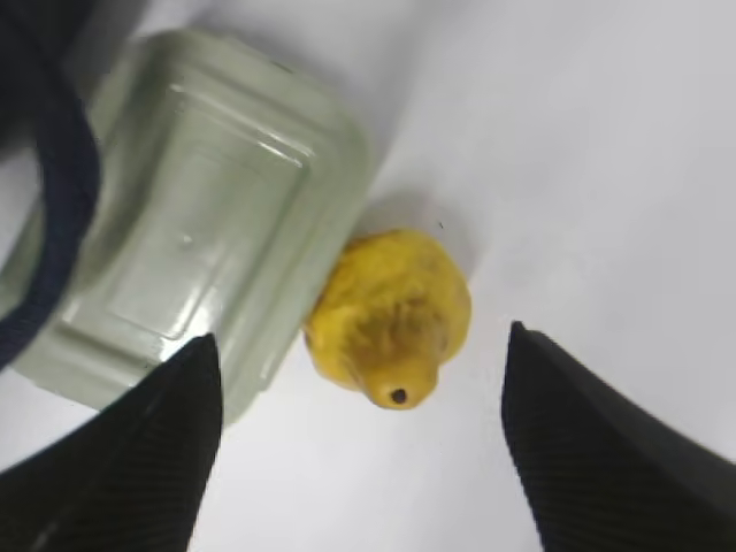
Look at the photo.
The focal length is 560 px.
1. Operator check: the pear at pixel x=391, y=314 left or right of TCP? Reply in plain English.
The pear at pixel x=391, y=314 lies to the gripper's right.
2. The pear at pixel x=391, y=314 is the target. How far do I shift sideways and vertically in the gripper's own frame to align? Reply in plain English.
In the tool frame, pointing the fingers straight at the pear at pixel x=391, y=314 calls for a shift of 0.4 inches to the right and 1.3 inches down.
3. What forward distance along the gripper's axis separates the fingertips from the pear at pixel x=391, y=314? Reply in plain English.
Depth-wise, along the approach, the pear at pixel x=391, y=314 lies in front of the fingers by 3.2 inches.
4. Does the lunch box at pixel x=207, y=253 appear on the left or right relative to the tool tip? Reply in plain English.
To center on the lunch box at pixel x=207, y=253, the arm must translate left.
